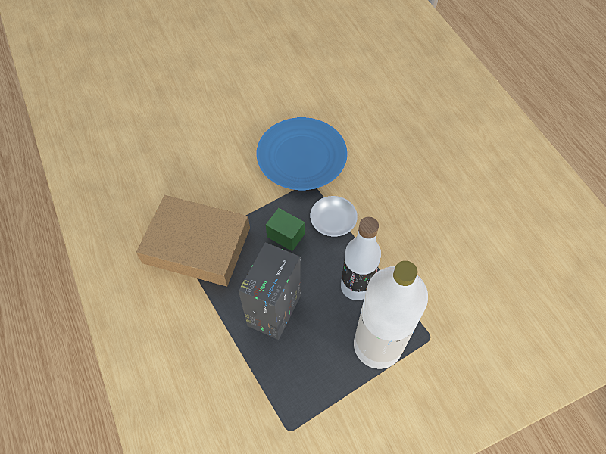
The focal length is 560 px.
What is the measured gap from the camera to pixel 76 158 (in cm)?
120.8

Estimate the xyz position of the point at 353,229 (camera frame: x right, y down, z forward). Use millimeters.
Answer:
(101, 5, 1120)

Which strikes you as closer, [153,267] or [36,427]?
[153,267]

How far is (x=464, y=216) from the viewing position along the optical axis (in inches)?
44.70

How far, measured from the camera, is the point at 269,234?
1095 millimetres

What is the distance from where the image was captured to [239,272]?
107.1cm

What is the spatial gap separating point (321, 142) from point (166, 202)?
1.189 ft

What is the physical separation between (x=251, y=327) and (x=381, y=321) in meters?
0.31

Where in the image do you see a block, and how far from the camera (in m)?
(285,229), 1.061 m

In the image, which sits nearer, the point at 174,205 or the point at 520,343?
the point at 520,343

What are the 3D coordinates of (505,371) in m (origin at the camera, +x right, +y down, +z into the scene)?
(0.356, 0.254, 0.979)

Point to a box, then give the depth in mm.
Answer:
[271, 290], 873 mm

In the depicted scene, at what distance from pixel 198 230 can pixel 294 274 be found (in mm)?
248

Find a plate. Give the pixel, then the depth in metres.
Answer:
[301,153], 1.208 metres

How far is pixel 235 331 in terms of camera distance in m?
1.01

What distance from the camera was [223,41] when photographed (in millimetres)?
1386

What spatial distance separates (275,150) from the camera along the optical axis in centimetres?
121.0

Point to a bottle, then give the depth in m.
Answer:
(389, 314), 0.772 m

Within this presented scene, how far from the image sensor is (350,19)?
1.43m

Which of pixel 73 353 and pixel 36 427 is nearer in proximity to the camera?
pixel 36 427

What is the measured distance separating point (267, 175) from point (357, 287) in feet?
1.06
